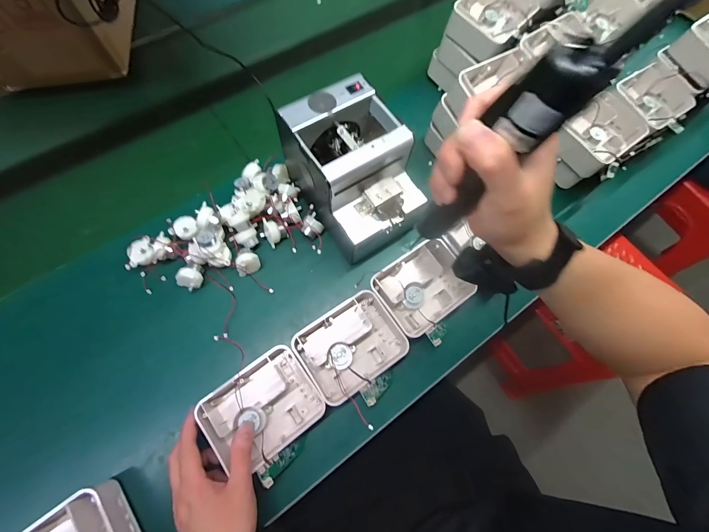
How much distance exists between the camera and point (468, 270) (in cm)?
31.1

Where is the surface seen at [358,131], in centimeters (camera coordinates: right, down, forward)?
(0.6, -19.3, 43.8)

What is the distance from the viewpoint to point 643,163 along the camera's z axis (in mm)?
546

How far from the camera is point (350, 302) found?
414mm

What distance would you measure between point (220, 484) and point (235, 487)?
0.01m

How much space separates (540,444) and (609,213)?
762 mm

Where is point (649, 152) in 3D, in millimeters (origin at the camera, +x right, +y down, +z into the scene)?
(518, -200, 538)

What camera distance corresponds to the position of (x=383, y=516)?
1.400 feet

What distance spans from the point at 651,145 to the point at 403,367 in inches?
22.87

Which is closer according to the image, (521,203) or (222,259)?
(521,203)

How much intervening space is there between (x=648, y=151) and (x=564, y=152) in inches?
7.68

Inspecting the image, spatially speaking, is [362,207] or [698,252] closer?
[362,207]

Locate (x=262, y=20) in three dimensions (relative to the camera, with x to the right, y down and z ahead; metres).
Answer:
(-0.230, -0.615, 0.767)

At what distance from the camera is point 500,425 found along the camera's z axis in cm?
104.3

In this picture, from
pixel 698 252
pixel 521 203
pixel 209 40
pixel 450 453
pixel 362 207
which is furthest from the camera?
pixel 698 252

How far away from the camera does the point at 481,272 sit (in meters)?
0.31

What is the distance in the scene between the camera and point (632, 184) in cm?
56.1

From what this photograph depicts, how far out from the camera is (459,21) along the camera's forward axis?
1.579 ft

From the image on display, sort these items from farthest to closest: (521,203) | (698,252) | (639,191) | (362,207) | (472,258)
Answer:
(698,252)
(639,191)
(362,207)
(472,258)
(521,203)

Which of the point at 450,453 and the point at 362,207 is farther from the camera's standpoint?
the point at 450,453

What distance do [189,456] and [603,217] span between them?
30.13 inches

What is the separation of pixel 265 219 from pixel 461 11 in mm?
440

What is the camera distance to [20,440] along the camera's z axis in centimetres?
61.9
